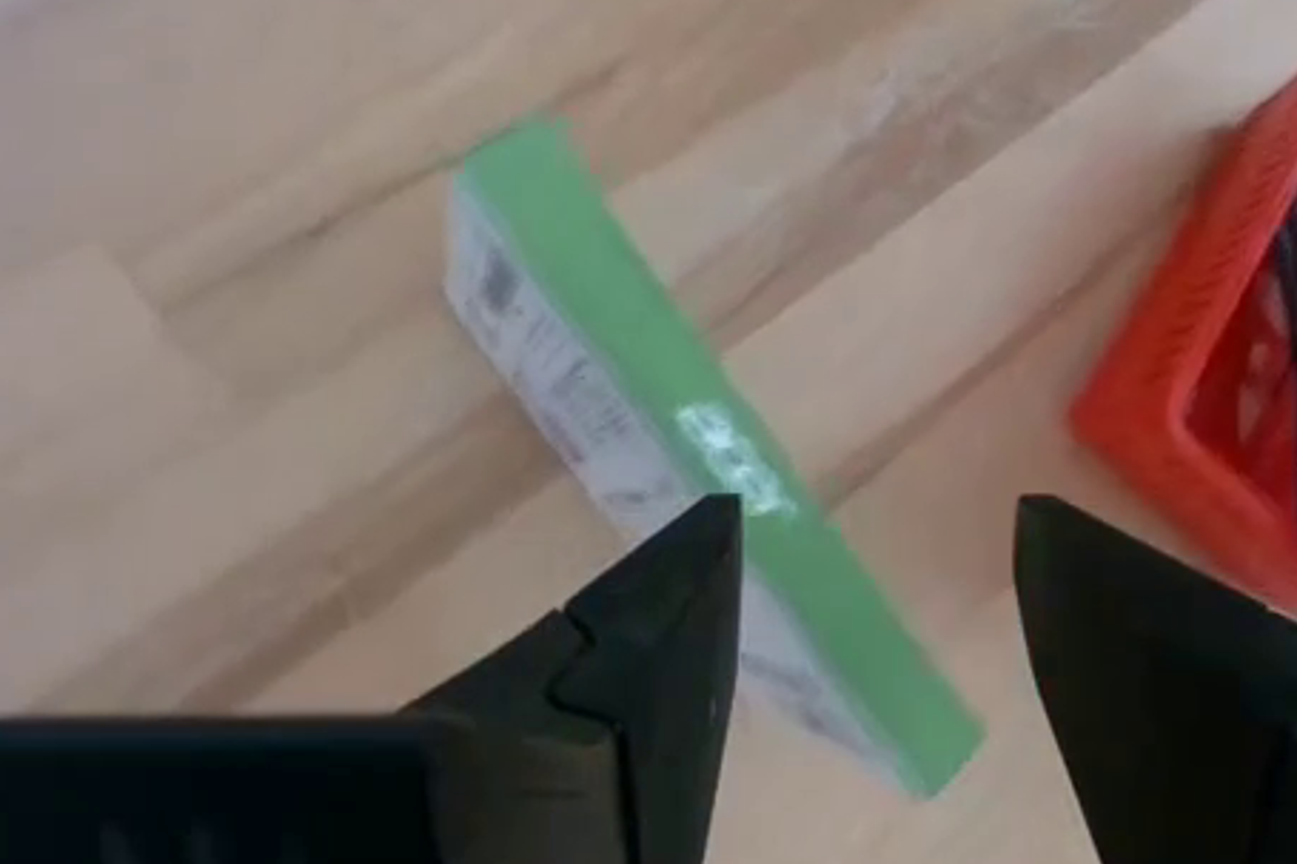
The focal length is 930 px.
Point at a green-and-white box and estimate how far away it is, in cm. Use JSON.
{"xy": [585, 335], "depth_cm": 13.1}
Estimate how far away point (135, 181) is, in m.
0.183
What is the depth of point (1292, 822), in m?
0.056
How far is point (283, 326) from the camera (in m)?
0.189
